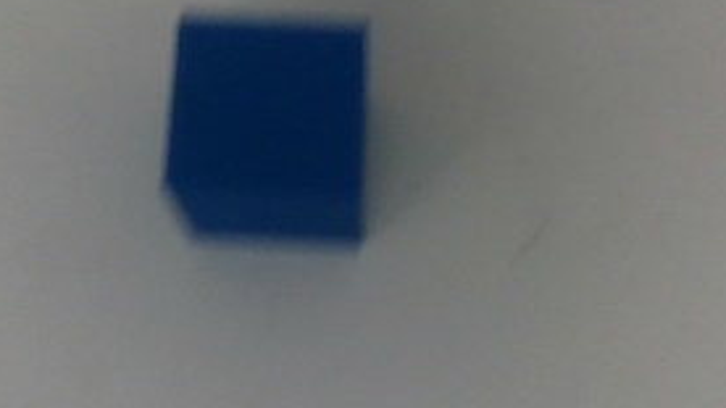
(1) What's the distance from my viewpoint to pixel (253, 3)? A rough figure will do.
Solution: 14 inches
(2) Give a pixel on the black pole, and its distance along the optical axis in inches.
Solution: I can't find the black pole in this picture.
(3) Is pixel (672, 130) nearer than 9 inches to the camera or not?
Solution: No
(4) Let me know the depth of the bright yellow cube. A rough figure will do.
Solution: I can't find the bright yellow cube in this picture.
